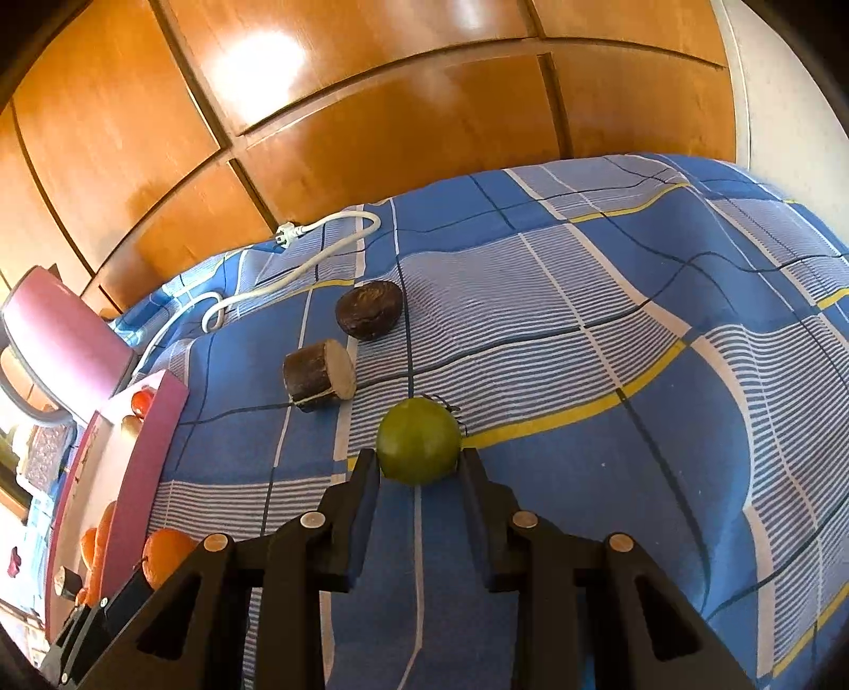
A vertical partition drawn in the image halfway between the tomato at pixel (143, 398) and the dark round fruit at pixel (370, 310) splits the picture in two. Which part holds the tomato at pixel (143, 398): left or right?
Left

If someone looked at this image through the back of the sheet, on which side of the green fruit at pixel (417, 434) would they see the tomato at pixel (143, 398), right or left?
Right

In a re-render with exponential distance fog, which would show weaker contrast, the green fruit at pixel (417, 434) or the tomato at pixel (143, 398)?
The tomato

